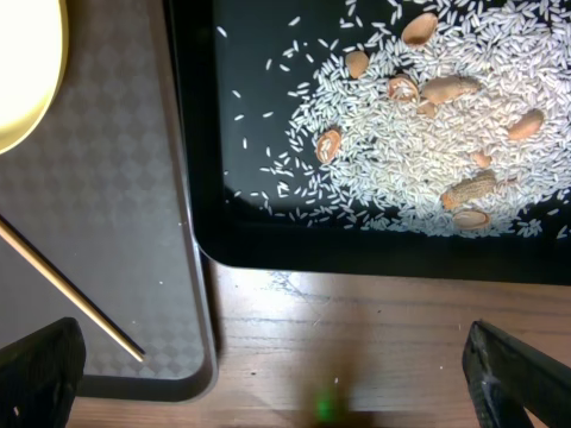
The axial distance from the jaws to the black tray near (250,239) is 15.4 centimeters.
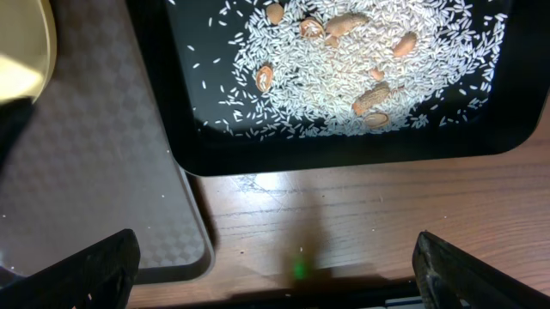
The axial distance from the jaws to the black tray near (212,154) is 15.8 centimeters.
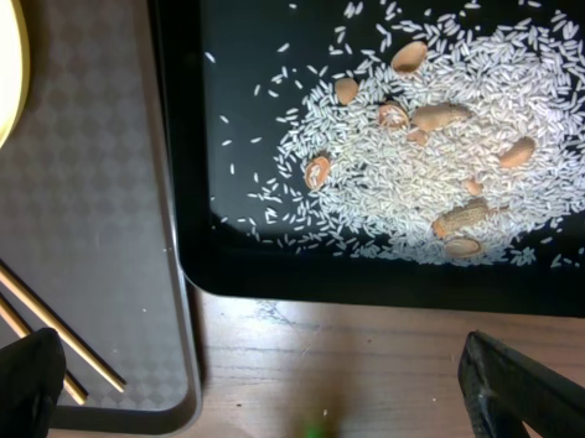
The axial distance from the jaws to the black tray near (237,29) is 16.8 centimeters.
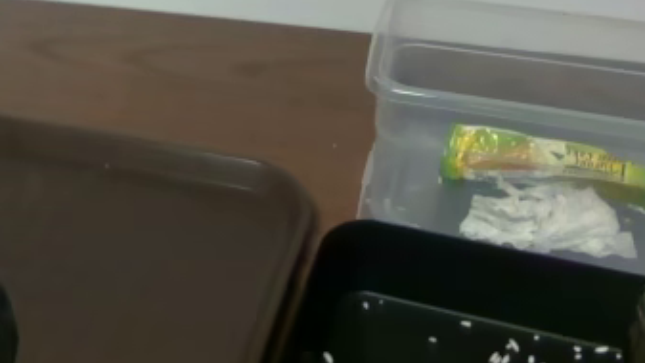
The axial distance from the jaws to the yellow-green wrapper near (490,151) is 25.2 centimeters.
